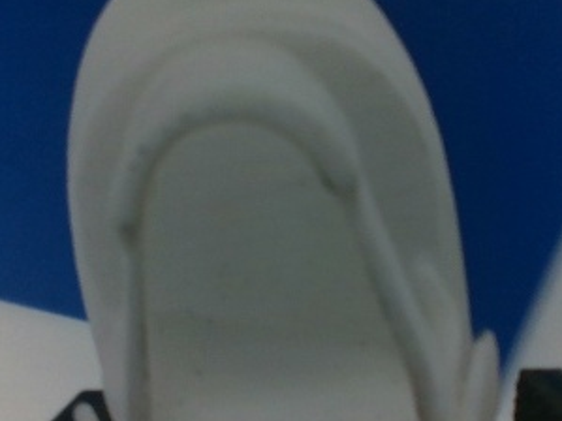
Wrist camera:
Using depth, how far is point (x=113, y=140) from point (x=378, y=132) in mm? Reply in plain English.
Somewhere around 38 millimeters.
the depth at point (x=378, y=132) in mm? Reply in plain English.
Maybe 126 millimeters.
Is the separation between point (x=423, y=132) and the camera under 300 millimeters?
Yes
